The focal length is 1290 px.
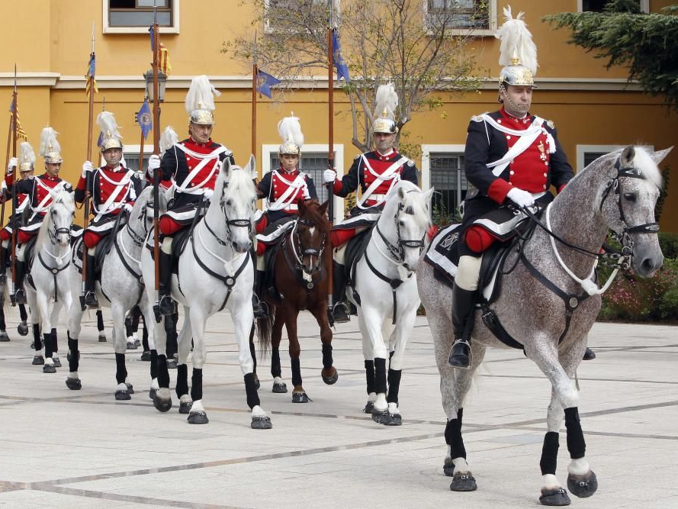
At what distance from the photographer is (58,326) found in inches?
945

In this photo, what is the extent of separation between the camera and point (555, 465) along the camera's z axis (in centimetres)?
800

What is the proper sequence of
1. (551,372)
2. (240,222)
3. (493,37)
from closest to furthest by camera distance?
(551,372), (240,222), (493,37)

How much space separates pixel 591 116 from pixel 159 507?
86.3 ft

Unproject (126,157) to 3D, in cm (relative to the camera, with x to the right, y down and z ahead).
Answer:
(-520, -238, 3167)

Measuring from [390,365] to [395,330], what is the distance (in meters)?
0.45

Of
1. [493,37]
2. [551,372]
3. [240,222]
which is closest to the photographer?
[551,372]

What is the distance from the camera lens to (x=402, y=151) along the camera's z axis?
28.7 meters

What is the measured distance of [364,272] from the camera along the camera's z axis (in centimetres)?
1234

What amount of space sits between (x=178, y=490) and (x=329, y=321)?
17.3 ft

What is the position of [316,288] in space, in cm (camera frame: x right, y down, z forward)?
(-24, 36, 1350)

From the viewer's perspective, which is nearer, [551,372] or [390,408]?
[551,372]

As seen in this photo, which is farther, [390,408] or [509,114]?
[390,408]

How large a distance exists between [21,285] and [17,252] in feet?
1.79

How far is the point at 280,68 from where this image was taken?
93.6ft

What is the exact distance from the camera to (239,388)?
1480 cm

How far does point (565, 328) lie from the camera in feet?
26.6

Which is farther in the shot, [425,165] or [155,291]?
[425,165]

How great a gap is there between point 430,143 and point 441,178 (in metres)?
0.91

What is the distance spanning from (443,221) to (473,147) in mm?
18887

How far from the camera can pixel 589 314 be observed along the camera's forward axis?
8.18 meters

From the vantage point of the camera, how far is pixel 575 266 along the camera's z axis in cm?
802

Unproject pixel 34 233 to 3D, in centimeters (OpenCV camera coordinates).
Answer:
(-442, -31, 1873)
